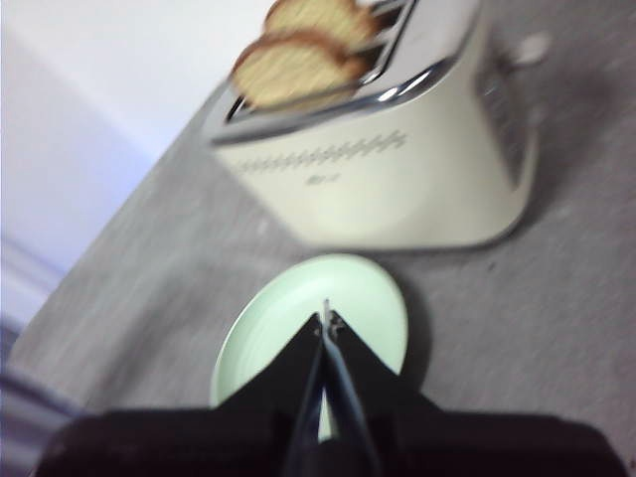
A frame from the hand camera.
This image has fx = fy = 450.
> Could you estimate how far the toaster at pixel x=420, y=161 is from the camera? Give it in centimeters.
31.4 cm
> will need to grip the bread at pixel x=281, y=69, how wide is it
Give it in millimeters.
43 mm
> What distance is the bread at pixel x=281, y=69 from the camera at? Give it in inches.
12.9 in
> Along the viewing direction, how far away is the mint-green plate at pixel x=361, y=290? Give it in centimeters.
42.3 cm
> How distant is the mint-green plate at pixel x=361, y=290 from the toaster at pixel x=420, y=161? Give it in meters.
0.154 m
